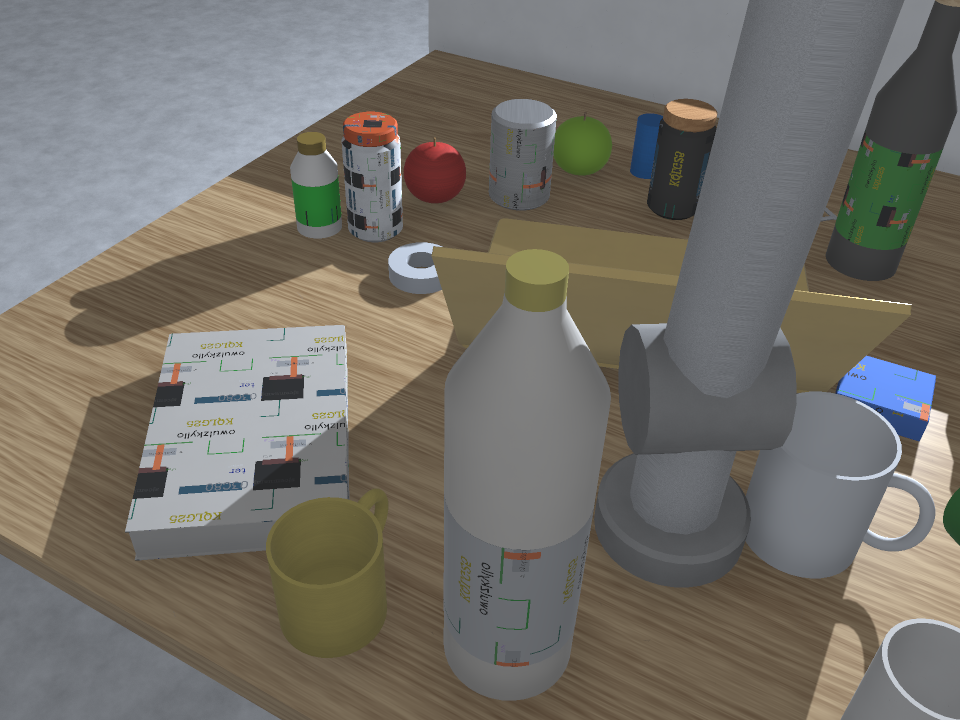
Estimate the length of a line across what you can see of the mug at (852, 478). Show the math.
True size: about 13.2 cm
Endpoints: (790, 573), (889, 423)
Size in the image = sqrt((889 - 790)^2 + (573 - 423)^2) = 180 px
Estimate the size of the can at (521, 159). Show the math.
True size: about 12.5 cm
Endpoints: (520, 209), (524, 99)
Size in the image = sqrt((524 - 520)^2 + (209 - 99)^2) = 110 px
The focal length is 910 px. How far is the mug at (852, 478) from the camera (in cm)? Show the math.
Distance = focal length * true size / size in the image = 910 * 13.2 / 180 = 66.7 cm
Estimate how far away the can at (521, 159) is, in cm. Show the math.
Distance = focal length * true size / size in the image = 910 * 12.5 / 110 = 103.4 cm
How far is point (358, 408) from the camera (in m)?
0.808
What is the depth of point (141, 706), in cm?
126.0
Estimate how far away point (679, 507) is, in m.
0.646
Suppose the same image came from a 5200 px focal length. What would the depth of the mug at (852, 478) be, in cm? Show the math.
Distance = focal length * true size / size in the image = 5200 * 13.2 / 180 = 381.3 cm
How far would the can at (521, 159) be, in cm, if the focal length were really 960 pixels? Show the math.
Distance = focal length * true size / size in the image = 960 * 12.5 / 110 = 109.1 cm
